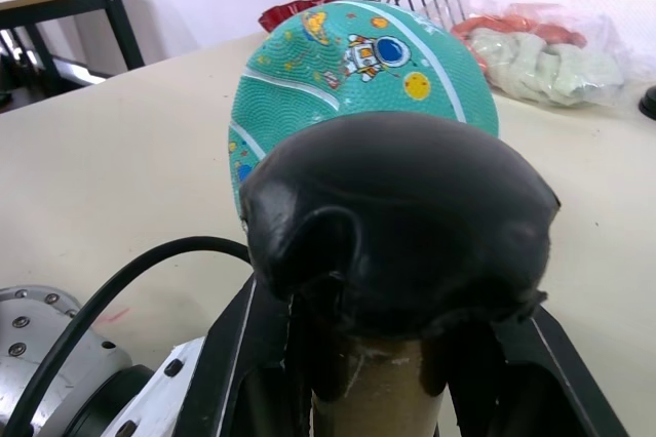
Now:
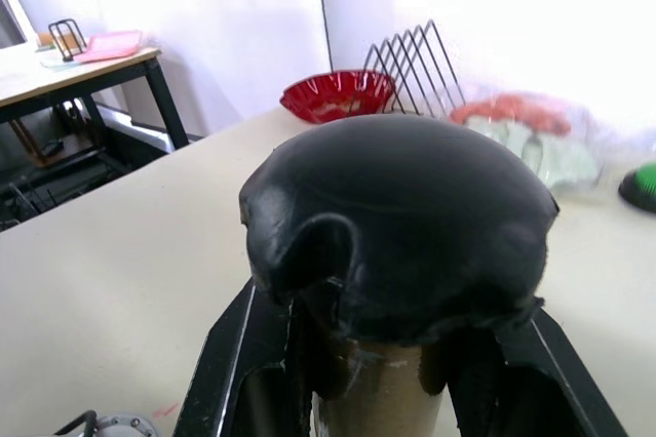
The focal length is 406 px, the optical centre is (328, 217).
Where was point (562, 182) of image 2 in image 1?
[583, 87]
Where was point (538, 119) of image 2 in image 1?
[553, 30]
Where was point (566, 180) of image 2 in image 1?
[588, 85]
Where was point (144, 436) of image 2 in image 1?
[62, 314]
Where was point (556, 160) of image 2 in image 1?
[577, 67]
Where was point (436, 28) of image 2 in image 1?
out of view
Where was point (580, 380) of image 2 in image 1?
on the gripper
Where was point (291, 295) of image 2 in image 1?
on the gripper
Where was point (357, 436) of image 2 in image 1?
on the gripper
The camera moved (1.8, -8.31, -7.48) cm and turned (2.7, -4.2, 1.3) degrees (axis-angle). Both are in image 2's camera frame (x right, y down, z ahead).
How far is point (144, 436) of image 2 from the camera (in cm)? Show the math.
Match in image 1: (62, 314)
Lens distortion: small
Without the rotation = (62, 314) rotated by (-2.7, 4.2, -1.3) degrees = (102, 335)
Shift in y = 335 - 436 = -101 px
Pixels from centre = 335 - 217 = 118 px
Depth = (focal length × move down - pixels from centre × move ahead) / shift = (406 × (-8.31) - 118 × (-7.48)) / (-101) = (-3373.86 - (-882.64)) / (-101) = -2491.22 / (-101) = 24.7 cm
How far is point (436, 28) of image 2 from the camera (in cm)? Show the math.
Match in image 1: out of view, so can't triangulate
Depth by eye ≈ 73.2 cm
